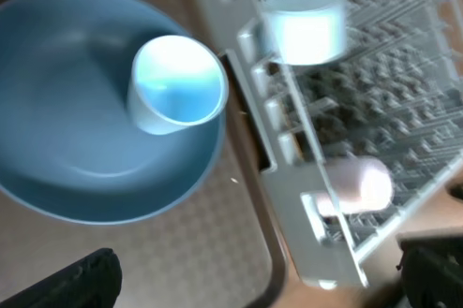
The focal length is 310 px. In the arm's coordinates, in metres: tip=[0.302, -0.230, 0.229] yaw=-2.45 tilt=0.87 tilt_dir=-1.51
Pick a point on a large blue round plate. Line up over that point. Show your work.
Large blue round plate: pixel (53, 141)
Where the gripper would land: (116, 232)
Offset right in the image ≈ -0.059 m
Offset up in the image ≈ 0.078 m
Image right, in the arm's axes = (cos(yaw), sin(yaw)) = (cos(-2.45), sin(-2.45)) = (-0.770, -0.638)
Image up, in the arm's axes = (-sin(yaw), cos(yaw)) = (0.638, -0.770)
Move = offset right × image right + offset up × image up = -0.059 × (-0.770, -0.638) + 0.078 × (0.638, -0.770) = (0.095, -0.022) m
Goal = tip + move = (0.302, -0.230) + (0.095, -0.022) = (0.397, -0.252) m
Distance to move = √(0.095² + (-0.022)²) = 0.098 m
Already lined up (within 0.02 m)? 0.098 ≥ 0.02, so no
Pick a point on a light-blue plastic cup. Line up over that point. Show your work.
Light-blue plastic cup: pixel (178, 83)
Where the gripper would land: (116, 232)
Offset right in the image ≈ 0.035 m
Offset up in the image ≈ 0.142 m
Image right, in the arm's axes = (cos(yaw), sin(yaw)) = (cos(-2.45), sin(-2.45)) = (-0.770, -0.638)
Image up, in the arm's axes = (-sin(yaw), cos(yaw)) = (0.638, -0.770)
Move = offset right × image right + offset up × image up = 0.035 × (-0.770, -0.638) + 0.142 × (0.638, -0.770) = (0.064, -0.132) m
Goal = tip + move = (0.302, -0.230) + (0.064, -0.132) = (0.366, -0.362) m
Distance to move = √(0.064² + (-0.132)²) = 0.147 m
Already lined up (within 0.02 m)? 0.147 ≥ 0.02, so no
